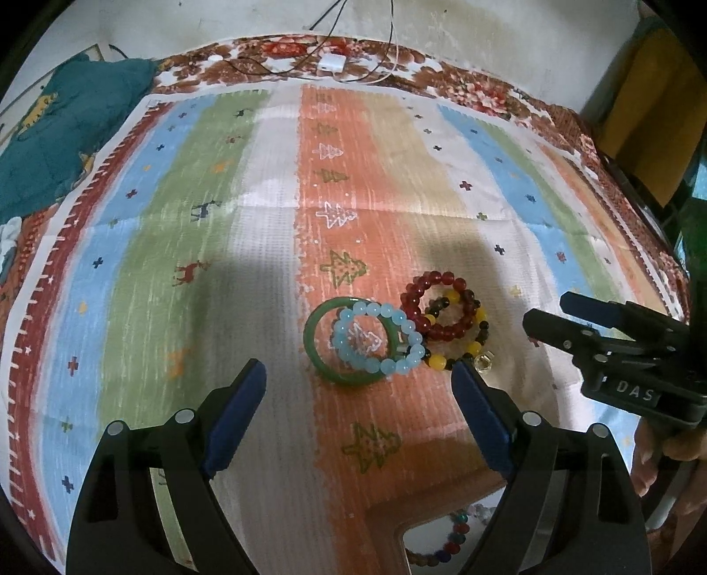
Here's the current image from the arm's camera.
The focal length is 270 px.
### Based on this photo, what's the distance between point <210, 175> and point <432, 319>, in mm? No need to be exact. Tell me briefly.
302 mm

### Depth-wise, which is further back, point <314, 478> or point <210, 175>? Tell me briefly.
Point <210, 175> lies farther out.

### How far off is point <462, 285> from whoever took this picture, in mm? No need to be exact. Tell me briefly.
Estimated at 245 mm.

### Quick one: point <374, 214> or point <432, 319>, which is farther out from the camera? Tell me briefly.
Point <374, 214> is deeper.

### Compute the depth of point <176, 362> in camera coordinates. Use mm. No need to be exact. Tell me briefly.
I'd say 169 mm.

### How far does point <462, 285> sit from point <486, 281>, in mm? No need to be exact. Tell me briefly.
That's roughly 44 mm.

